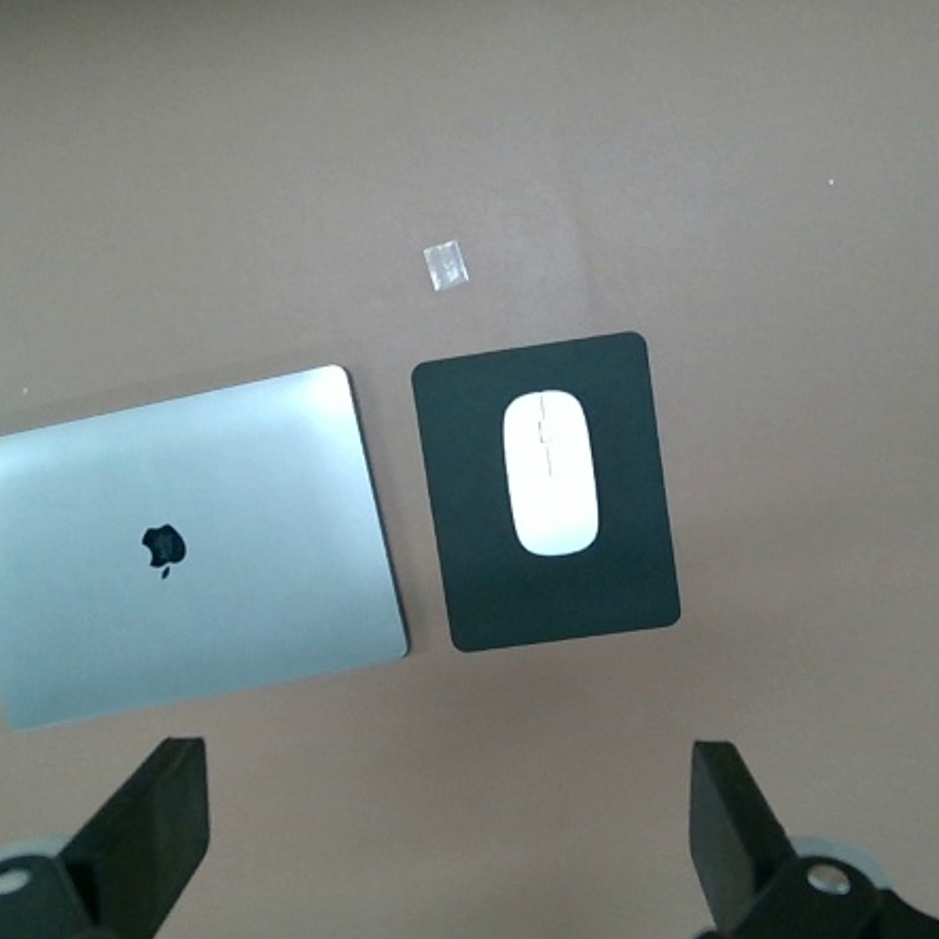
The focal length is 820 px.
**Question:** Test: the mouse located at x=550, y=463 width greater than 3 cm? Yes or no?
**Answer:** yes

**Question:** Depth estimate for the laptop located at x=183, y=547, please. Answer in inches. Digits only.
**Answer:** 22.7

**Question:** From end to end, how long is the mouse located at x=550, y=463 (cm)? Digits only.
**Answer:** 11.2

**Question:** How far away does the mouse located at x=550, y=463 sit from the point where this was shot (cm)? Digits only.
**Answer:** 56.9

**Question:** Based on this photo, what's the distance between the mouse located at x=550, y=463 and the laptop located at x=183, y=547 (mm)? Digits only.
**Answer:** 264

